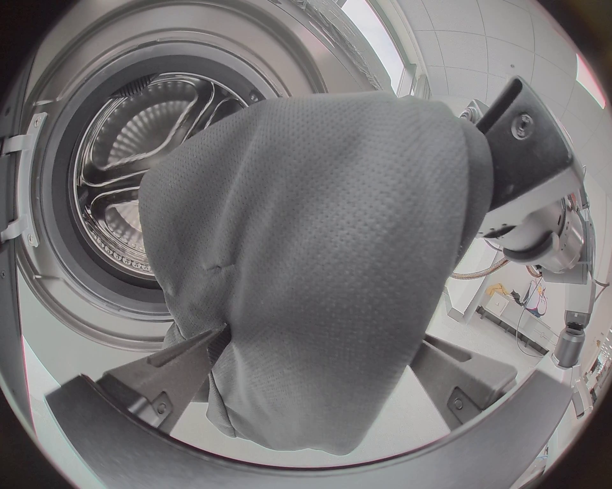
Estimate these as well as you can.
Guess how far point (x=160, y=295) is from the lens. Answer in metres. Answer in a sentence.
Answer: Point (x=160, y=295) lies at roughly 0.179 m from the camera.
Distance, point (x=257, y=98) to point (x=198, y=114)? Answer in metres. Answer in a sentence.
Answer: Taking depth into account, point (x=257, y=98) and point (x=198, y=114) are 0.297 m apart.
What's the depth of point (x=257, y=98) in this frame? Answer in metres. Answer in a sentence.
Answer: The distance between the lens and point (x=257, y=98) is 0.151 m.
whats closer to the camera point (x=159, y=311) or point (x=198, y=114)
Answer in a sentence.
Answer: In the comparison between point (x=159, y=311) and point (x=198, y=114), the closer to the camera is point (x=159, y=311).
Compute the norm of the vector from point (x=159, y=311) to point (x=160, y=295). Answer in metres. Answer in a sentence.
Answer: The vector from point (x=159, y=311) to point (x=160, y=295) has a length of 0.027 m.
